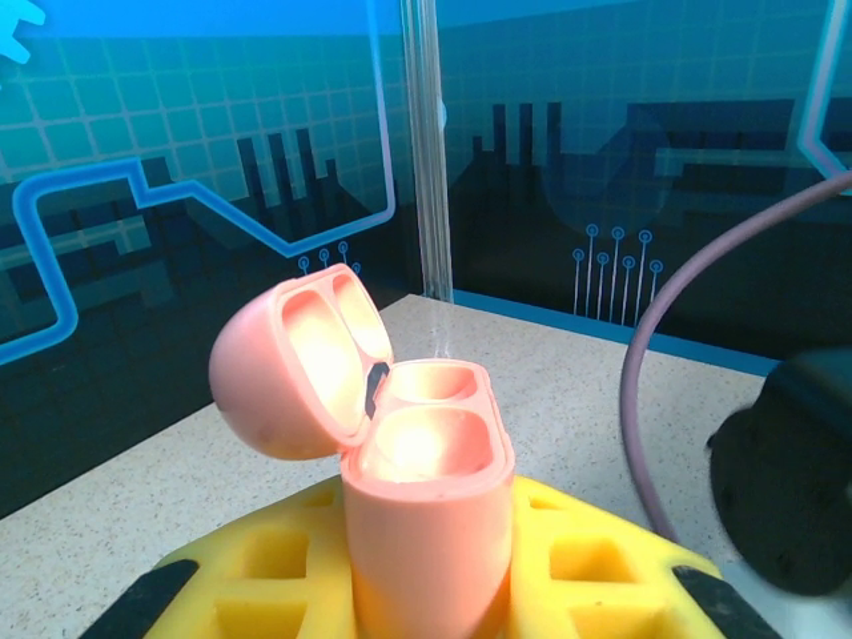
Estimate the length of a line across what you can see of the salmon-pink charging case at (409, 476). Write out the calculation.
True span ≈ 4.7 cm
Edge pixels: (282, 284), (497, 609)
Span in pixels = √((497 - 282)² + (609 - 284)²) = 390 px
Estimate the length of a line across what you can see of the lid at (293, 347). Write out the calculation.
True span ≈ 2.0 cm
Edge pixels: (273, 288), (331, 453)
Span in pixels = √((331 - 273)² + (453 - 288)²) = 175 px
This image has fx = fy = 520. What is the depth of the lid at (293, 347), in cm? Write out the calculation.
Depth = focal length · true span / span in pixels = 520 · 2.0 / 175 = 5.9 cm
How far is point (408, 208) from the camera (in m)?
0.852
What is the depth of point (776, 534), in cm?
15.4
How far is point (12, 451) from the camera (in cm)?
48.4
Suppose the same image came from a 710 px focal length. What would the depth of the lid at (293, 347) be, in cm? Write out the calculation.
Depth = focal length · true span / span in pixels = 710 · 2.0 / 175 = 8.1 cm
